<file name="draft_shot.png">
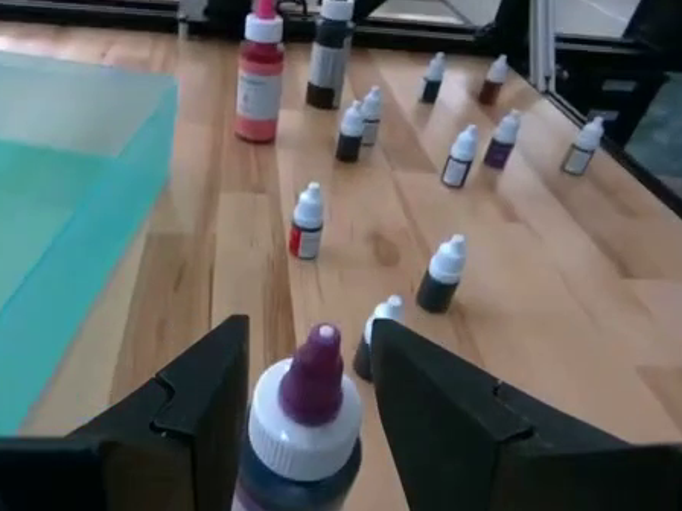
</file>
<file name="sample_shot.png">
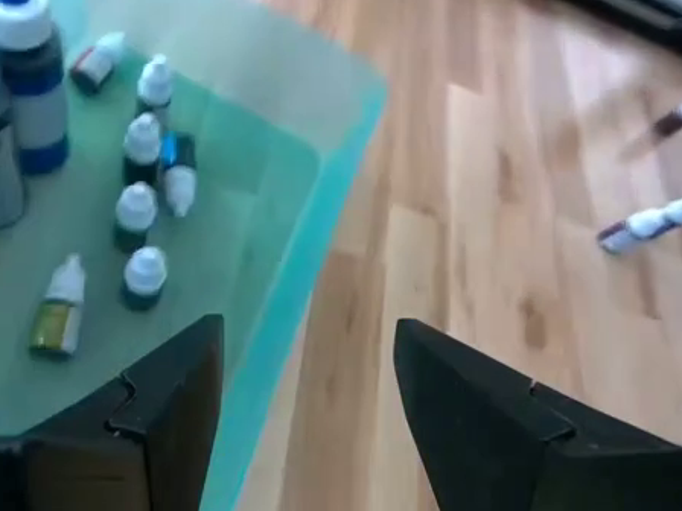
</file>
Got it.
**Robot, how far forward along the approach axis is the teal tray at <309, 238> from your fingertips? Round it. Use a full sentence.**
The approach-axis offset between the TCP and the teal tray at <309, 238> is 0.19 m.

